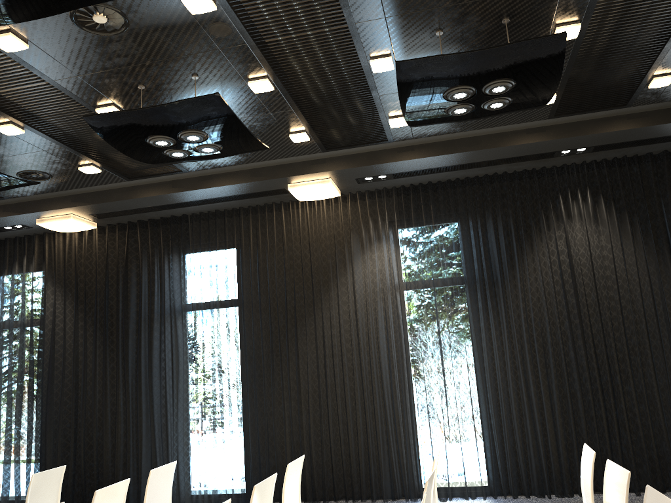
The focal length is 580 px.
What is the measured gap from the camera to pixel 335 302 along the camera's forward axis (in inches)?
267

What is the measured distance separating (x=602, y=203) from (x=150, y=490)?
17.0 ft

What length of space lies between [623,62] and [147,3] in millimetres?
3638

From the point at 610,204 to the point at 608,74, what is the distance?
1.85 metres

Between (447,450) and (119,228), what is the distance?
15.8 ft

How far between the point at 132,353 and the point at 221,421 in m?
1.46

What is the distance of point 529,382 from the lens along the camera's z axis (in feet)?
20.0

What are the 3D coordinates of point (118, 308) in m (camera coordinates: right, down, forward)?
(-2.70, 0.71, 7.23)

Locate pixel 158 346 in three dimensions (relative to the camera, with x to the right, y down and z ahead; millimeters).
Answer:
(-2173, 1169, 7124)

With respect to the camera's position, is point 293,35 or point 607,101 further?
point 607,101

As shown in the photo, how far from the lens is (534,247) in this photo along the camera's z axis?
20.9 feet

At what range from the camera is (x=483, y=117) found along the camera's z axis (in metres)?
4.58

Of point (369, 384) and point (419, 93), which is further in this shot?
point (369, 384)

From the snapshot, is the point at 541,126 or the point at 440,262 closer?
the point at 541,126

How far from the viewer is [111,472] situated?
6918 millimetres

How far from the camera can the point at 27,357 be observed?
295 inches

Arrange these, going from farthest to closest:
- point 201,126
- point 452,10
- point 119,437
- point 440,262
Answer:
point 119,437
point 440,262
point 201,126
point 452,10

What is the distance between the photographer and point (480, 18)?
12.7ft

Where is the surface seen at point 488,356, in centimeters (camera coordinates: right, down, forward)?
(163, 112, 619)

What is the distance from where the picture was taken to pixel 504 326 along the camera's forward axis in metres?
6.20

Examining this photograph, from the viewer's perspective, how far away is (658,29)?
4.20m

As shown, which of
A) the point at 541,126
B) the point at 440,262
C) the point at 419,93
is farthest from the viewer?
the point at 440,262

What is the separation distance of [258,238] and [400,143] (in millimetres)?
2132
